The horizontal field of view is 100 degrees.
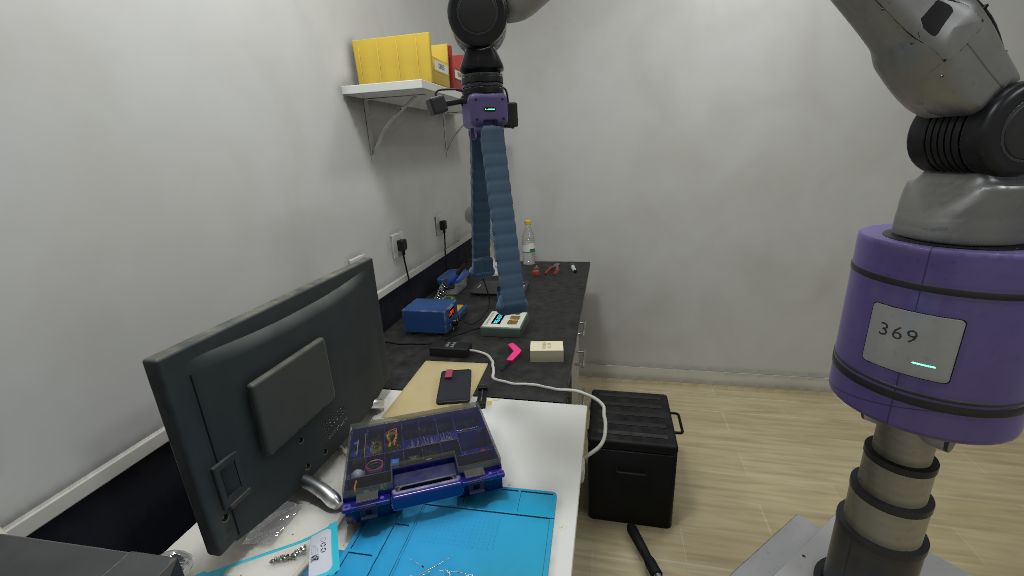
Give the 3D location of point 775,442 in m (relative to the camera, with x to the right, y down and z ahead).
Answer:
(1.178, 0.691, 1.940)

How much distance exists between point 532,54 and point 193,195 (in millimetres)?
1777

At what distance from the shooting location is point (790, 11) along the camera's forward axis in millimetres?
1846

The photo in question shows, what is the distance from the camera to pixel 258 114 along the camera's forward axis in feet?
3.021

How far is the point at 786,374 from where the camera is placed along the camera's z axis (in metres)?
2.327

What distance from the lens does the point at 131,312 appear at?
68.4 cm

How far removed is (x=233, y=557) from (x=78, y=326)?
1.313ft

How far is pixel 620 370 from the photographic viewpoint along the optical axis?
8.246ft

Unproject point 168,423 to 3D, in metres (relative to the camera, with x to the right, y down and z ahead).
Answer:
(-0.425, 0.168, 0.537)

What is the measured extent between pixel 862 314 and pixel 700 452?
1273mm

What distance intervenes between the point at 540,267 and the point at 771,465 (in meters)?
1.295

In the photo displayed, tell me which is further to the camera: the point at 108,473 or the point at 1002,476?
the point at 1002,476

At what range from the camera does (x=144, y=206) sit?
70.0cm

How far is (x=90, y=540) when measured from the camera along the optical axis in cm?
63.3

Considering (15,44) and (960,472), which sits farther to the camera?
(960,472)

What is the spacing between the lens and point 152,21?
0.705 m

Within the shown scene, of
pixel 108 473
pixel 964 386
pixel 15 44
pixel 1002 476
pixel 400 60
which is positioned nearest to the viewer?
pixel 15 44

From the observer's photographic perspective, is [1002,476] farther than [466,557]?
Yes

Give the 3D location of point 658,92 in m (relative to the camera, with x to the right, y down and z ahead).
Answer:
(0.690, -0.921, 2.046)

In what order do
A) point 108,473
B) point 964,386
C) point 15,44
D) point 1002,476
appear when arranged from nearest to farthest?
point 15,44 < point 108,473 < point 964,386 < point 1002,476

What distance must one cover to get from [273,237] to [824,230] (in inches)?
91.14

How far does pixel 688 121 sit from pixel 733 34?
1.263 ft

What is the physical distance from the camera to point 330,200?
1.164m
